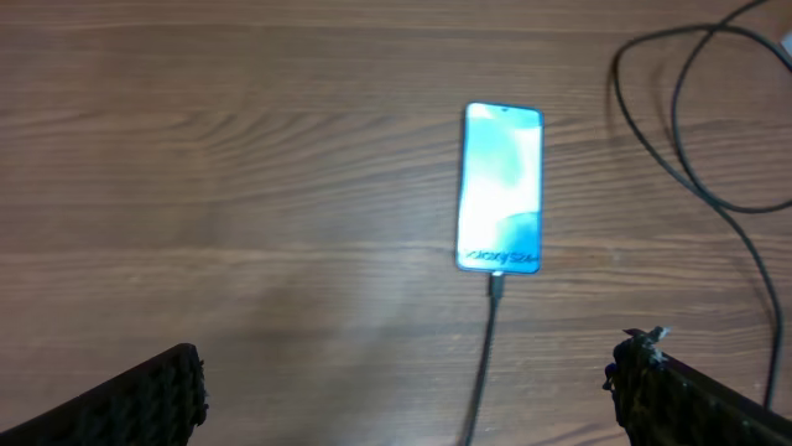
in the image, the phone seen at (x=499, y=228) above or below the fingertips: above
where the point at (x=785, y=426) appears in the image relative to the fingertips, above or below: below
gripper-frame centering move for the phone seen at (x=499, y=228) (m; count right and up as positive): +0.092, -0.090
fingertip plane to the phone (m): 0.251
